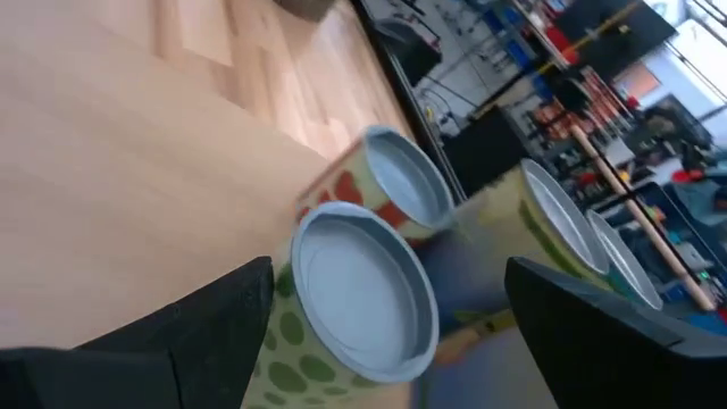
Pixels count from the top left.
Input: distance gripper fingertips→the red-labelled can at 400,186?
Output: 8.6 centimetres
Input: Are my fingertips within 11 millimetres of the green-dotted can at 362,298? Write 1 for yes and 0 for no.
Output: 0
